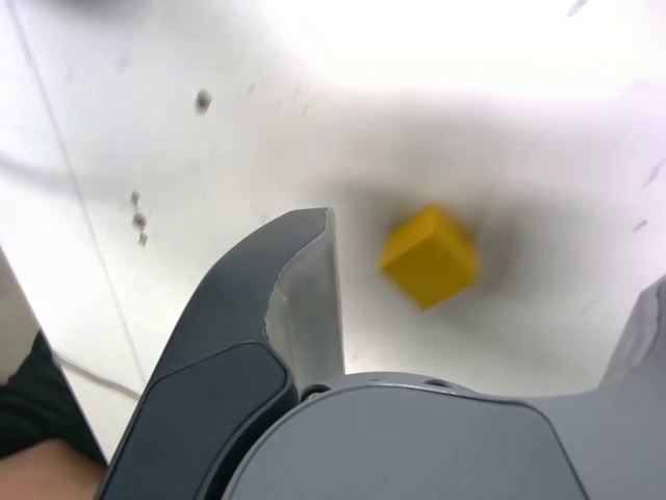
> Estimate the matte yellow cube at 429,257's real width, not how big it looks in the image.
about 5 centimeters
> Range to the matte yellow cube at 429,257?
about 23 centimeters
